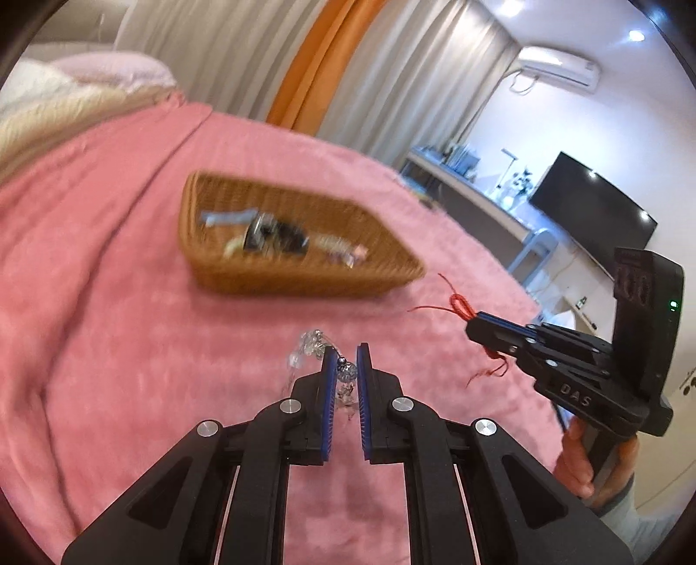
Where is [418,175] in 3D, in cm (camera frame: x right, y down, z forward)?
(68.1, -108.7, 236.9)

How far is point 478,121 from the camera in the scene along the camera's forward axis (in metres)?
2.059

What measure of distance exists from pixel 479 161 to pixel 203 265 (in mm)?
2606

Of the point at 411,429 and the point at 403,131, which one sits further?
the point at 403,131

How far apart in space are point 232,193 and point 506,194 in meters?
2.207

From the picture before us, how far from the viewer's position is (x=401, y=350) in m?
0.281

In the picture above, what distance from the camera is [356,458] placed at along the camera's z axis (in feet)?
0.542

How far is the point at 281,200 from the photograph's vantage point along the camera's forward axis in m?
0.353

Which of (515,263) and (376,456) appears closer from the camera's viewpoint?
(376,456)

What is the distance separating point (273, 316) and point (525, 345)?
20.8 cm

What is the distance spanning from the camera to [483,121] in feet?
6.609

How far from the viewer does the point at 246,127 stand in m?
0.904

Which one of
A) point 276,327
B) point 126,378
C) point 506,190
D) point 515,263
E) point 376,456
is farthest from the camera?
point 506,190

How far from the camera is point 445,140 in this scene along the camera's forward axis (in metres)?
2.203

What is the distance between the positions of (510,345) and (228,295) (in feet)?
0.775

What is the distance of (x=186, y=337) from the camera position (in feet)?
0.588

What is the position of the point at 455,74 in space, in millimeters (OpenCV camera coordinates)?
(990, -1955, 1726)
